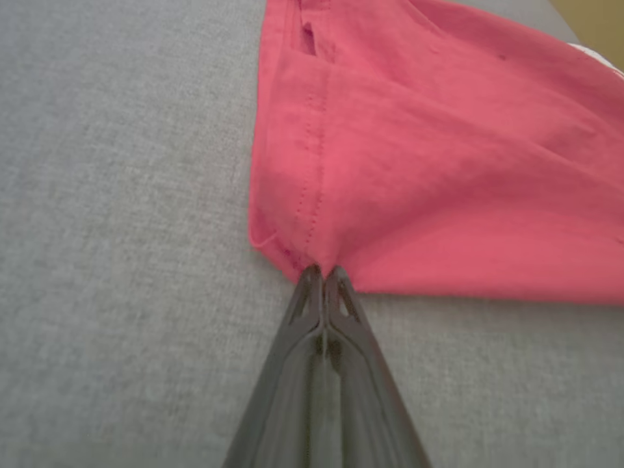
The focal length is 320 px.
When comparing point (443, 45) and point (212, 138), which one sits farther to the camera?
point (443, 45)

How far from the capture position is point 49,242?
0.304 feet

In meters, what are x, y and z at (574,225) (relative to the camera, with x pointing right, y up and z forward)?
(0.119, 0.004, 0.138)

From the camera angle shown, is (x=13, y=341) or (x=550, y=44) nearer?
(x=13, y=341)

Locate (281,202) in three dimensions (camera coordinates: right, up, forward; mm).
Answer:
(-10, 10, 105)

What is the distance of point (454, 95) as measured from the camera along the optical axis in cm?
17.5

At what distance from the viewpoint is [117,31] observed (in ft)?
0.477

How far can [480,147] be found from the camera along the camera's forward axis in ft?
0.422

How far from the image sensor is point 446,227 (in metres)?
0.123

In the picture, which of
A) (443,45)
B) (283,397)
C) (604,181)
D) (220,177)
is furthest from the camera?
(443,45)

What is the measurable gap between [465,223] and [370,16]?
14.3 centimetres

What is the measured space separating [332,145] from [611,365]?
144 millimetres

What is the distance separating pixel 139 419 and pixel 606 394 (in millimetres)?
164

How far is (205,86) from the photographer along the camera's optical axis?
13.8 centimetres

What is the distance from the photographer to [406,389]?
96 millimetres

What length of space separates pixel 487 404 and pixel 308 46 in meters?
0.183

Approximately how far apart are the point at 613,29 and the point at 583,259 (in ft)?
2.420

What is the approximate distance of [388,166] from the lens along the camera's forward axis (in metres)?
0.118

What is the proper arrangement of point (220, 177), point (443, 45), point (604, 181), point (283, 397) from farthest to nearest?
point (443, 45), point (604, 181), point (220, 177), point (283, 397)

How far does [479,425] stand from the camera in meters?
0.097

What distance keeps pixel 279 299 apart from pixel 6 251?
78 mm

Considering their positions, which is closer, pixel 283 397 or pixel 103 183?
pixel 283 397

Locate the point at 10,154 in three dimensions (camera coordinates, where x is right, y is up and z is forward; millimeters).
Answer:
(-98, 26, 103)
